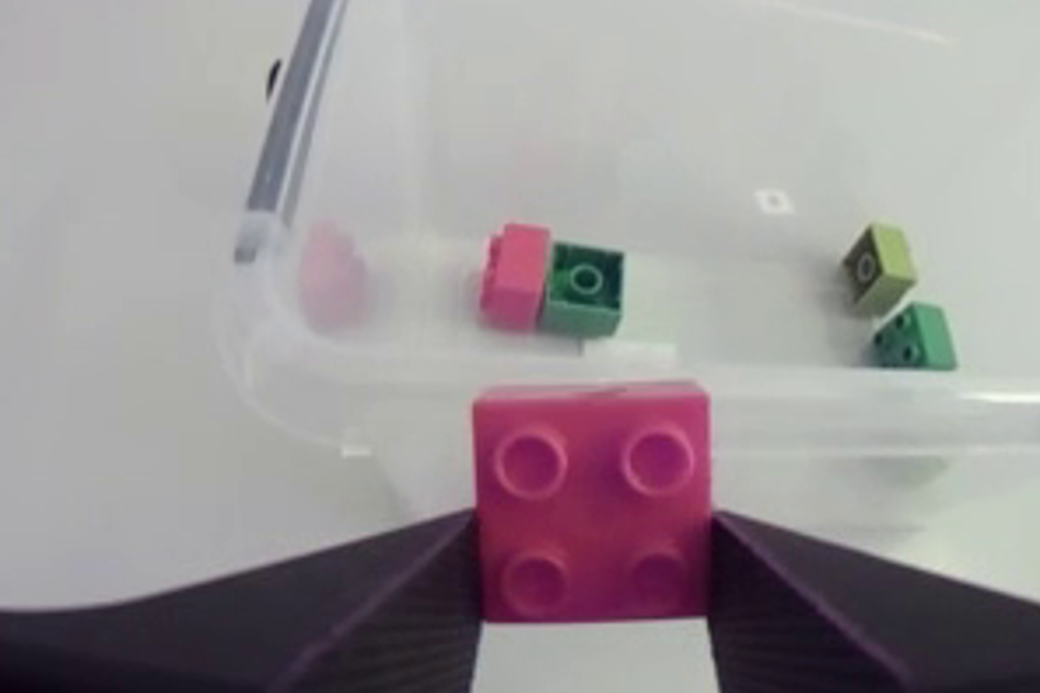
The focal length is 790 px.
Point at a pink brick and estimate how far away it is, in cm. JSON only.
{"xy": [593, 453], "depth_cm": 10.4}
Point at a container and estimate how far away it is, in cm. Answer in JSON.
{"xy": [691, 68], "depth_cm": 28.1}
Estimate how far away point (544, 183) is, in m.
0.322
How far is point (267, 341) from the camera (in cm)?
12.3
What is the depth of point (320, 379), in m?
0.121
